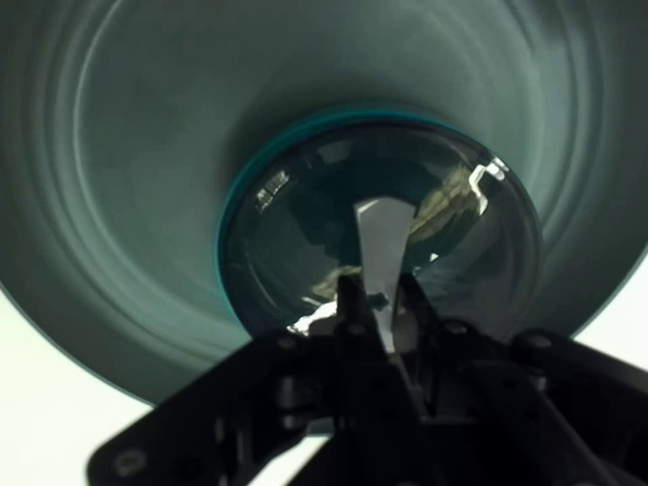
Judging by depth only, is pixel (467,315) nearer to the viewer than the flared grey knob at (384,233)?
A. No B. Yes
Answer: A
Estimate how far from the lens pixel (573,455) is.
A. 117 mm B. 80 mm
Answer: B
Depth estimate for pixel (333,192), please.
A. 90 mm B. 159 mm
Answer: B
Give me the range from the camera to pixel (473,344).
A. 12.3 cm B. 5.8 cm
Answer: A
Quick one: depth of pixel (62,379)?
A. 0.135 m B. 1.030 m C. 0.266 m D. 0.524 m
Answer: C
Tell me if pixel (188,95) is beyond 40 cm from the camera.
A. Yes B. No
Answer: B
